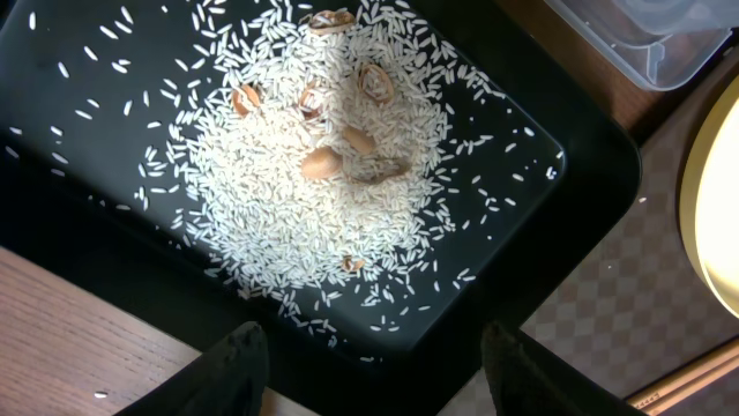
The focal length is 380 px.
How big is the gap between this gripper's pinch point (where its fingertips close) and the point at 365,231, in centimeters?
10.2

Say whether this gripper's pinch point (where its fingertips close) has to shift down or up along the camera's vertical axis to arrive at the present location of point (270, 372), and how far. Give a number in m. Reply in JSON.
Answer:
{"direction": "down", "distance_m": 0.043}

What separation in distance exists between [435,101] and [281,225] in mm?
98

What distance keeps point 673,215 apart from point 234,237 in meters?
0.24

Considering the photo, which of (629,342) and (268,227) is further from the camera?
(629,342)

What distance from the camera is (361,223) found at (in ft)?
0.63

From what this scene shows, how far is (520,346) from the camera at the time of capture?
0.08 meters

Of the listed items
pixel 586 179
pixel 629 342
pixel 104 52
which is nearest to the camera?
pixel 104 52

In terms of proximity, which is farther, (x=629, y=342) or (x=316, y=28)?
(x=629, y=342)

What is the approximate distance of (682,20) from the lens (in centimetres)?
18.0

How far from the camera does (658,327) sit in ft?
0.77

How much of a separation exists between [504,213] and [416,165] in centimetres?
5.6

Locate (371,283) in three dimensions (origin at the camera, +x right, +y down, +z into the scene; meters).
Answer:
(-0.001, 0.041, 0.205)

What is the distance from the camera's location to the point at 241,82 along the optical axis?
0.17m

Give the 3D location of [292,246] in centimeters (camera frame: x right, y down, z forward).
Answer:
(-4.1, 2.0, 19.4)

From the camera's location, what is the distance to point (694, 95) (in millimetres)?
194

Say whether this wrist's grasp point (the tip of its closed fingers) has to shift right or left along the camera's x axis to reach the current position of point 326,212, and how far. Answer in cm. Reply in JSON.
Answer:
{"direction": "left", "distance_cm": 2.2}

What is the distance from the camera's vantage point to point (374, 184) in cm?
18.2

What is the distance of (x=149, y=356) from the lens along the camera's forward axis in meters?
0.21

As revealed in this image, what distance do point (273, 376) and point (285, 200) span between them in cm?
8.3

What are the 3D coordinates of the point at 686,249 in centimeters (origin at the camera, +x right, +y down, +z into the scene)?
(18.2, 2.3, 21.5)

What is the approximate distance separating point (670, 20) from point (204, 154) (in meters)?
0.23

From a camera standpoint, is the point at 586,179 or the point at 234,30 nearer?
the point at 234,30

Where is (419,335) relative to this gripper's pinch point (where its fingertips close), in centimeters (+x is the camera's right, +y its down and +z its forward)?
(2.8, 4.0, 12.3)

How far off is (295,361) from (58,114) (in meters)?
0.16

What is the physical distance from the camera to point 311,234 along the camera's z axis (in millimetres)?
192

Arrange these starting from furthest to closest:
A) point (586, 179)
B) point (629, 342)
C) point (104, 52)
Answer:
point (629, 342) > point (586, 179) > point (104, 52)
